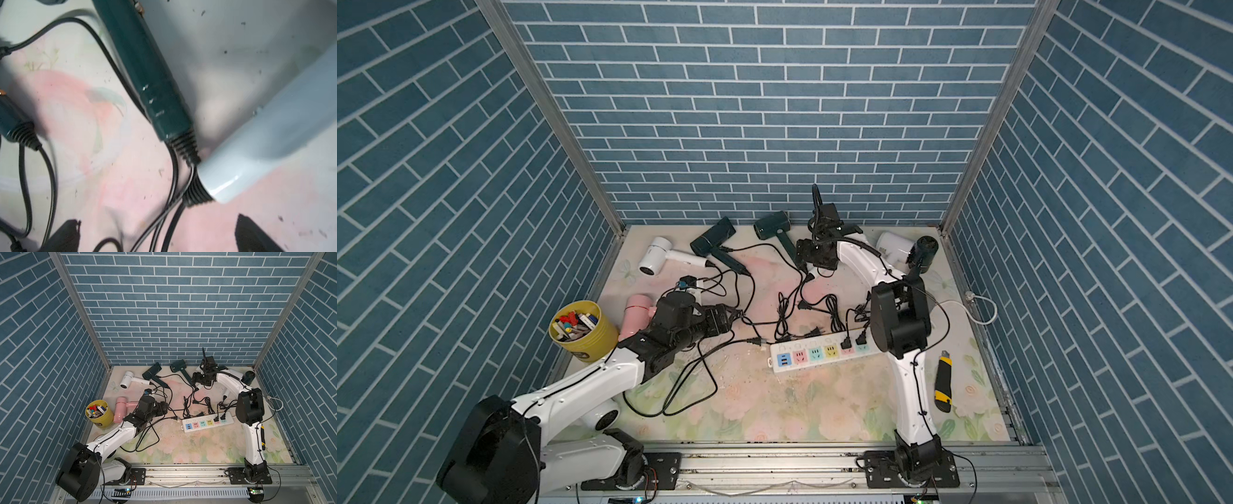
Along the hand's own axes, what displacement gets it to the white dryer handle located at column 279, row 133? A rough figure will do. 3 inches right, 1 inch up, 2 inches forward
